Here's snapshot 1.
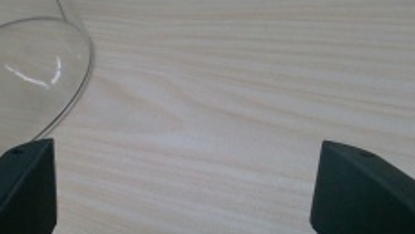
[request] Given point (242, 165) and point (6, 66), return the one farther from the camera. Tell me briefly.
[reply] The farther one is point (6, 66).
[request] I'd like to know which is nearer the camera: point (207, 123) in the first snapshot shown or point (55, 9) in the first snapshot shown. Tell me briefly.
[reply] The closer one is point (207, 123) in the first snapshot shown.
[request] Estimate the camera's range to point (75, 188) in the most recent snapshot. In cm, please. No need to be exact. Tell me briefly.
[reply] Maybe 17 centimetres.
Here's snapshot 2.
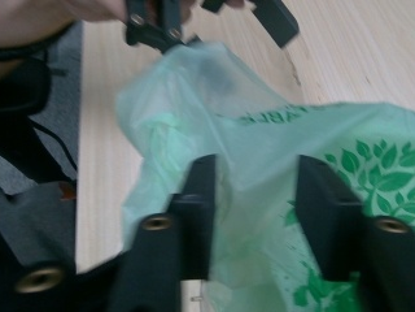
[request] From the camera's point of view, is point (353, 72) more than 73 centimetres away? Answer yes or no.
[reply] No.
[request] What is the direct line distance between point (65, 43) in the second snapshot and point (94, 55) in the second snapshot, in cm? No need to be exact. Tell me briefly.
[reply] 115 centimetres
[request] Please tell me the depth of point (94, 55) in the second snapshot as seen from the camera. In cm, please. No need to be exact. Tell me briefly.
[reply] 38 centimetres or so.
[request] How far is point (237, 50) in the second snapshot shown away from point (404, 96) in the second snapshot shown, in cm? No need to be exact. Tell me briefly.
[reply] Roughly 20 centimetres in a straight line.
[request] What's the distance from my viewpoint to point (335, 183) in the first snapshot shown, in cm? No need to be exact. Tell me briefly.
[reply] Maybe 9 centimetres.
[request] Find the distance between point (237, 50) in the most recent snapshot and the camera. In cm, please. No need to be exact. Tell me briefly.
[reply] 36 centimetres or so.
